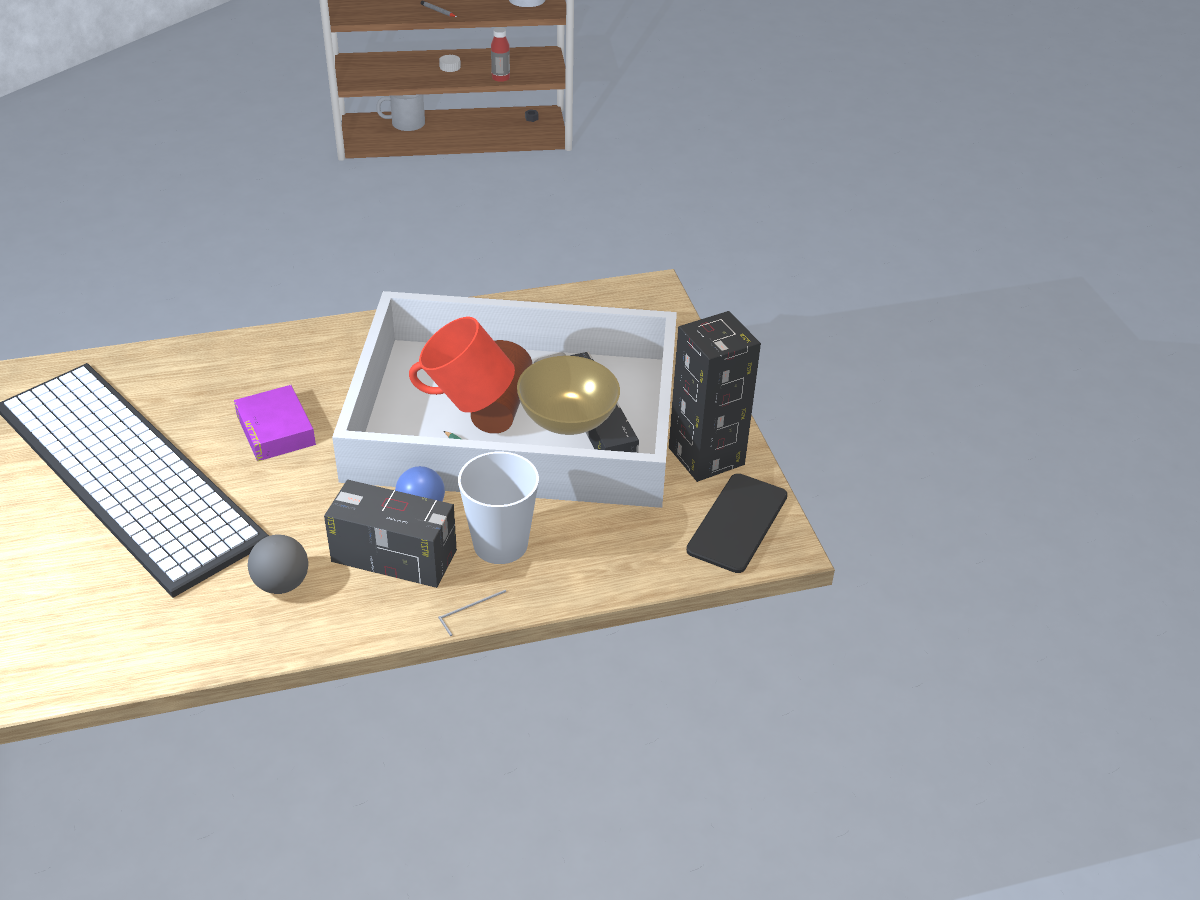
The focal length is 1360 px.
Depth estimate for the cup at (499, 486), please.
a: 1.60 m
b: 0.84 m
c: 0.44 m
a
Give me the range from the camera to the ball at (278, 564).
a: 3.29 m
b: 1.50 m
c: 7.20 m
b
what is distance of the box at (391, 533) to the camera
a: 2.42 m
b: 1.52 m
b
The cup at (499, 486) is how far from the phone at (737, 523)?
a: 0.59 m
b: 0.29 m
b
